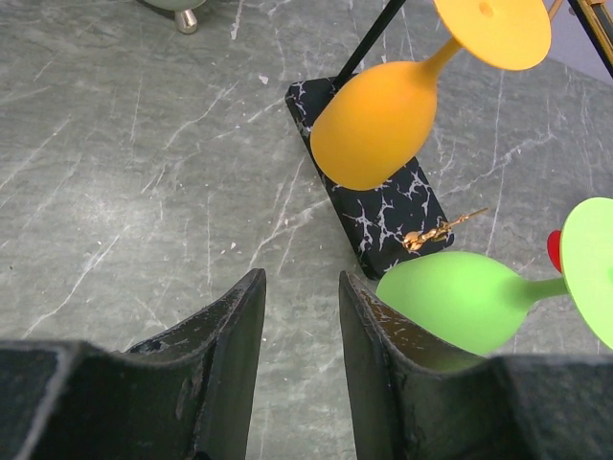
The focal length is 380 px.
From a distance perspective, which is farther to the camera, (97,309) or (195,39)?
(195,39)

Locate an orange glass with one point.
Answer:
(378,120)

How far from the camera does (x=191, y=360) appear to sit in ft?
0.210

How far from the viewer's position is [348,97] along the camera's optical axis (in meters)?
0.276

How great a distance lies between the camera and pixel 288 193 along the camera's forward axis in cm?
43.7

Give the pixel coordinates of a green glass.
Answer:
(450,300)

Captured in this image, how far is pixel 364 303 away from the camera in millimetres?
111

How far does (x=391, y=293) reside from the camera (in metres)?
0.287

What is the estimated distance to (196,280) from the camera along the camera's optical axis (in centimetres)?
37.0

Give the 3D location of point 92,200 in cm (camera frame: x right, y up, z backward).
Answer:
(-20.4, 3.0, -35.6)

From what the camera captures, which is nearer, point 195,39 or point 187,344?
point 187,344

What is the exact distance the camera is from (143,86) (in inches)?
16.12

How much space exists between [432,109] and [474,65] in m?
0.484

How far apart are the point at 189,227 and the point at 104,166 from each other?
102mm

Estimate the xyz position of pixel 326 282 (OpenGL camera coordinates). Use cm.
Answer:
(2.3, -5.6, -42.0)

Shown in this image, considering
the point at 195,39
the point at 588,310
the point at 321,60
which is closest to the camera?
the point at 588,310

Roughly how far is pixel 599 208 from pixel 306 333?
0.285m

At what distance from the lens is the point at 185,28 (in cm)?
44.0

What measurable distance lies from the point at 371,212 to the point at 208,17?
1.046 feet

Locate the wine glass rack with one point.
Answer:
[388,216]
